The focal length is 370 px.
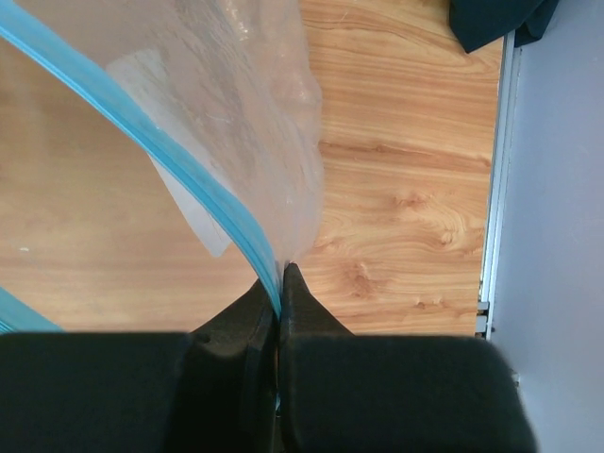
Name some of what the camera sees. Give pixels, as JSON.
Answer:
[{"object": "blue zipper", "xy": [190, 180]}]

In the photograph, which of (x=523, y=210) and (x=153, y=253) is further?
(x=523, y=210)

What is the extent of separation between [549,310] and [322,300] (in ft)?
0.90

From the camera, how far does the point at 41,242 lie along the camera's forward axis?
32.3 cm

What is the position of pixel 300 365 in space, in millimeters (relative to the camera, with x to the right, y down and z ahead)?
(0, 12, 32)

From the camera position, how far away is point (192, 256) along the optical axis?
357 millimetres

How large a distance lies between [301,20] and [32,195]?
30.0cm

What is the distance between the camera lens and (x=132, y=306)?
0.35 m

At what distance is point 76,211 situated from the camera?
329mm

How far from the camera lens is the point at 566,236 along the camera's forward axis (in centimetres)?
41.2

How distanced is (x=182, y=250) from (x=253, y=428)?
1.009 feet

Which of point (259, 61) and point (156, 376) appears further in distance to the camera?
point (259, 61)

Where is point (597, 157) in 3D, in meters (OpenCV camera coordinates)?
(0.316, -0.071, 0.384)

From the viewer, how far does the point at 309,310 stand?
0.09 metres

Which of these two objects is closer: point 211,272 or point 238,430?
point 238,430

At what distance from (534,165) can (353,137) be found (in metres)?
0.25

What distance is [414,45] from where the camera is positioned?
1.305 feet

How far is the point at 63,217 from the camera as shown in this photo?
0.33m
